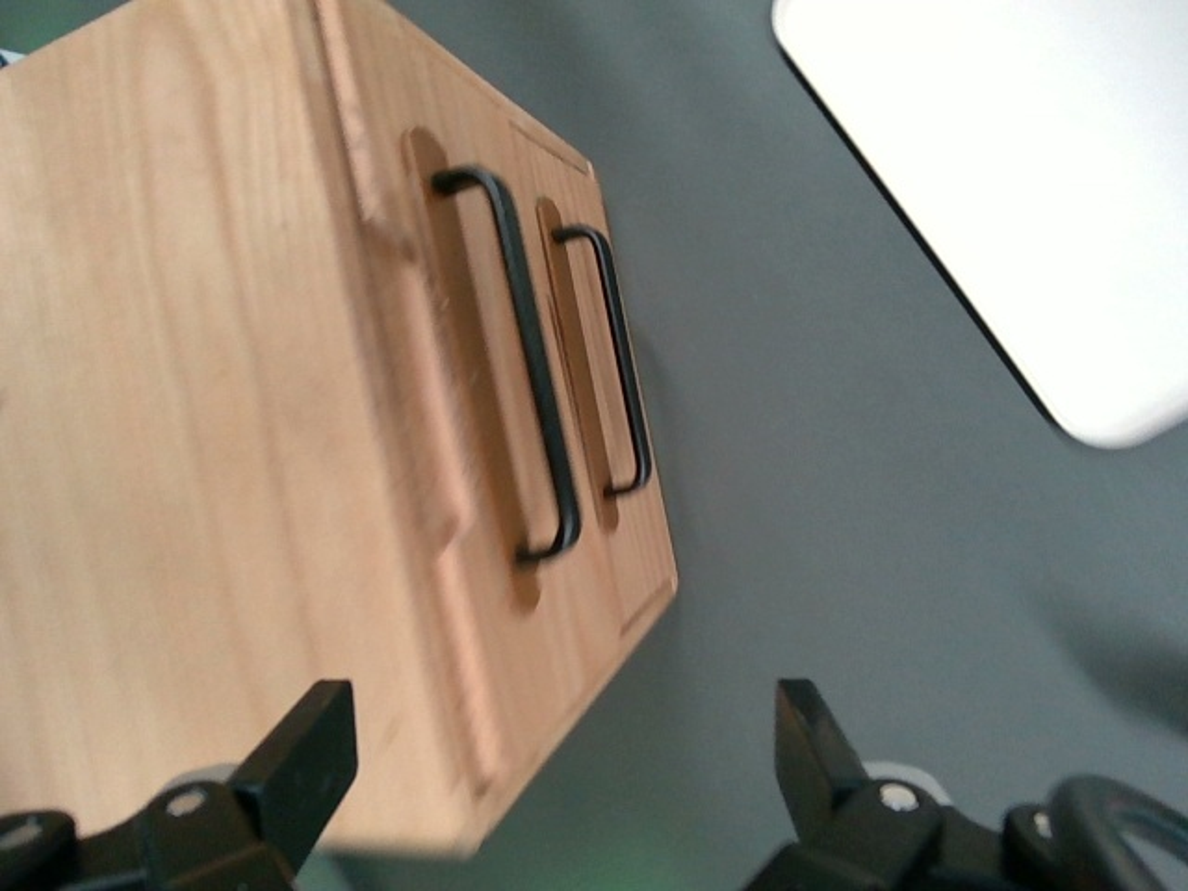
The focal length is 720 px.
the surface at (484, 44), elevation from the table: 0.000 m.
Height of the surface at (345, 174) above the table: 0.310 m.
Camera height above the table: 0.533 m.
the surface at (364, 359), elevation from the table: 0.314 m.
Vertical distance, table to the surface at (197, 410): 0.312 m.
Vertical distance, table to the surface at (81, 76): 0.306 m.
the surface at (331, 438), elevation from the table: 0.315 m.
